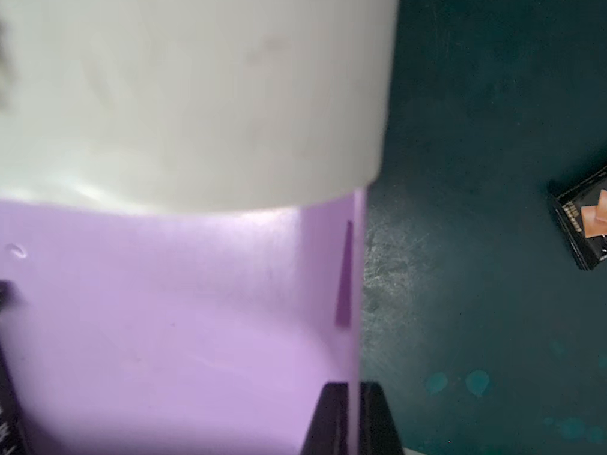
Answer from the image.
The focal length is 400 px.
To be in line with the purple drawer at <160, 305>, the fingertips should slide 6cm left.
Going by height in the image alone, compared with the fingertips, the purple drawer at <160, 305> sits higher.
